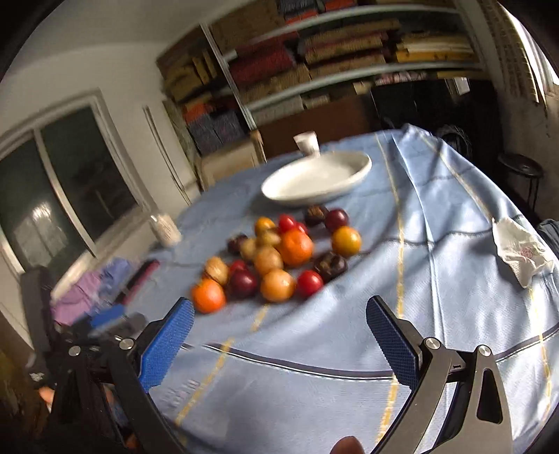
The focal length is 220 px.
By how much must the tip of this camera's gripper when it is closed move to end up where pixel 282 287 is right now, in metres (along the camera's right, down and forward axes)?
(0.001, 0.019, 0.110)

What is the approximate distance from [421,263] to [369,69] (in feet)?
4.71

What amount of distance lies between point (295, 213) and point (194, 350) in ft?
0.98

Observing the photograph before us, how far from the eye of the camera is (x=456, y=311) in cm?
14.0

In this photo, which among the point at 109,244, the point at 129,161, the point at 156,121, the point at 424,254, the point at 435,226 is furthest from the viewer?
the point at 156,121

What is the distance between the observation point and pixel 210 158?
1699 millimetres

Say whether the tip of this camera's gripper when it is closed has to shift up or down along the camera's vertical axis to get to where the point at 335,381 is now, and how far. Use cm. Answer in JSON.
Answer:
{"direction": "down", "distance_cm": 7.8}

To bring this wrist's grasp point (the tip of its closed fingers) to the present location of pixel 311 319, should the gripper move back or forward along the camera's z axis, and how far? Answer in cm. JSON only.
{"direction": "forward", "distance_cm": 7.3}

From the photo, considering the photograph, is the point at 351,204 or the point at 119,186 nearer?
the point at 351,204

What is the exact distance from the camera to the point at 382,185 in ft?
1.24

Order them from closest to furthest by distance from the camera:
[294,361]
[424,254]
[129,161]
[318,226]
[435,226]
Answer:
[294,361], [424,254], [435,226], [318,226], [129,161]

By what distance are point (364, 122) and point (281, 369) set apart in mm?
1465

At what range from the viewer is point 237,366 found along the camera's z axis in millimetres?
174

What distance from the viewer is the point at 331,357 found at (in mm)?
161

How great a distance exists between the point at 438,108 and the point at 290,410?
1.54 metres

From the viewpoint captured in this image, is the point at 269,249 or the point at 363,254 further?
the point at 269,249

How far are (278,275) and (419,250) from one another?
17.3 cm

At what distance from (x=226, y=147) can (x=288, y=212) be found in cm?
150.2

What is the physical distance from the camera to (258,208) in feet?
1.64

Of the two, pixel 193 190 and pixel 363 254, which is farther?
pixel 193 190

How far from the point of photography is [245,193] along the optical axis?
64.6 centimetres

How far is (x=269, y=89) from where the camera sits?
1.25 metres

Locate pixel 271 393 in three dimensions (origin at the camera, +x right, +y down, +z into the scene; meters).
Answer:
(-0.008, 0.128, 0.144)

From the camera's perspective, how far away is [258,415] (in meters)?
0.13

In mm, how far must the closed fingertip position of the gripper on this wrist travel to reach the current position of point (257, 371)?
93

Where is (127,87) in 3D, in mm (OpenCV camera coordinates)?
(-1264, -1240, 1089)

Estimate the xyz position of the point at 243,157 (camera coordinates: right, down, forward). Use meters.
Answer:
(-0.293, -0.624, 1.562)
